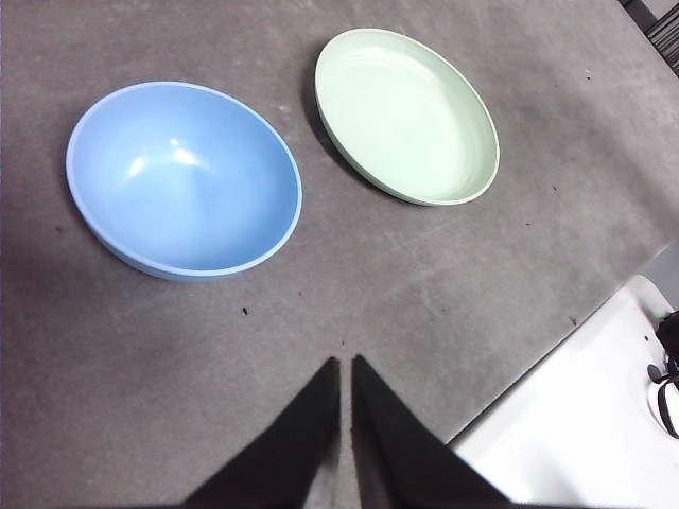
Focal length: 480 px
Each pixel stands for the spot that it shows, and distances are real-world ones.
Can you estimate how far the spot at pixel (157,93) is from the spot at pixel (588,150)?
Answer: I get 52.8 centimetres.
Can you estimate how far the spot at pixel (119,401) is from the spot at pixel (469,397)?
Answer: I get 25.0 centimetres.
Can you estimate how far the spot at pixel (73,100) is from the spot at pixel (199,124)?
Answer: I get 8.9 centimetres.
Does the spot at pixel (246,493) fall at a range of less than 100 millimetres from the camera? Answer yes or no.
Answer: Yes
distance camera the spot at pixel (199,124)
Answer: Its depth is about 34.0 centimetres.
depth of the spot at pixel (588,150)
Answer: Approximately 61.8 centimetres.
